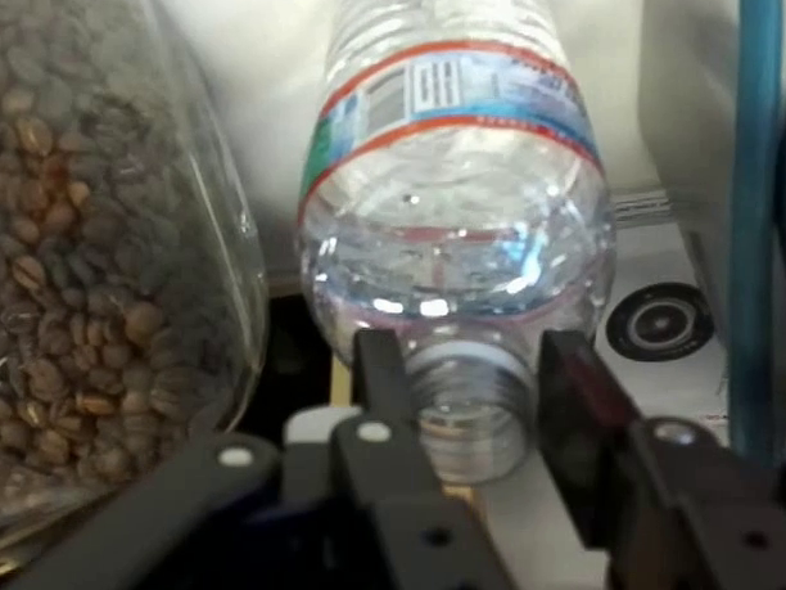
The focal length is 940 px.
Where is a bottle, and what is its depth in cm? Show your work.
Position in the image: (456, 208)
Endpoints: (299, 237), (595, 151)
Apparent size = sqrt((595 - 299)^2 + (237 - 151)^2) = 308 px
Actual size: about 6.3 cm
Depth = focal length * actual size / apparent size = 940 * 6.3 / 308 = 19.2 cm
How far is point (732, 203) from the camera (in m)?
0.203
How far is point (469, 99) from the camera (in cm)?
19.5
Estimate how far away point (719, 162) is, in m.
0.242
